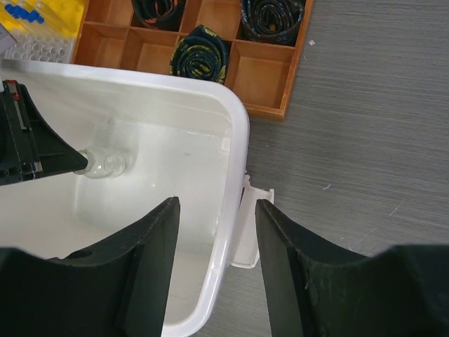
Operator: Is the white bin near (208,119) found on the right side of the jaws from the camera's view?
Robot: nope
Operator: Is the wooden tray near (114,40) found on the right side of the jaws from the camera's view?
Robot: nope
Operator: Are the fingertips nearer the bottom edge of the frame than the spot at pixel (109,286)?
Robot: Nope.
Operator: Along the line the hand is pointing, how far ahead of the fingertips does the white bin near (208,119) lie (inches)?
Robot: The white bin near (208,119) is 7.1 inches ahead.
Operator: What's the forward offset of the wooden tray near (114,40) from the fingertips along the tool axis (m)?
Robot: 0.391 metres in the pointing direction.
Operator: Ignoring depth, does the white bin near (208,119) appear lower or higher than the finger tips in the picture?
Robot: The white bin near (208,119) is higher in the picture.
